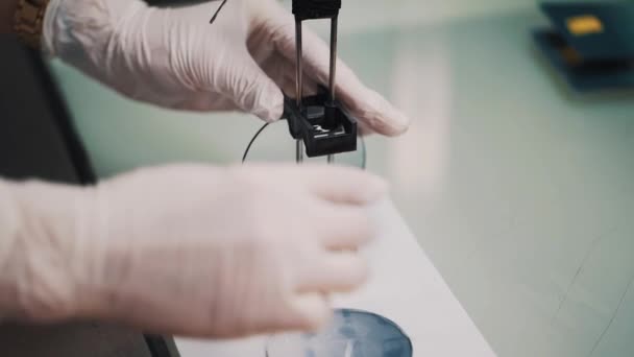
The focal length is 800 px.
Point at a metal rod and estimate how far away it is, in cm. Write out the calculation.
Location: (333, 56)
Edge pixels: (333, 104), (336, 15)
Span in pixels = sqrt((336 - 333)**2 + (104 - 15)**2) = 89 px
Real span ~ 5.2 cm
Depth = focal length * real span / span in pixels = 800 * 5.2 / 89 = 46.7 cm
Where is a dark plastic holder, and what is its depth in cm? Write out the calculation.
Location: (321, 125)
Edge pixels: (285, 105), (356, 145)
Span in pixels = sqrt((356 - 285)**2 + (145 - 105)**2) = 81 px
Real span ~ 5.0 cm
Depth = focal length * real span / span in pixels = 800 * 5.0 / 81 = 49.4 cm
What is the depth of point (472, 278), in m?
0.562
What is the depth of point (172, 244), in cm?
38.8
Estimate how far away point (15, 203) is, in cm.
39.1
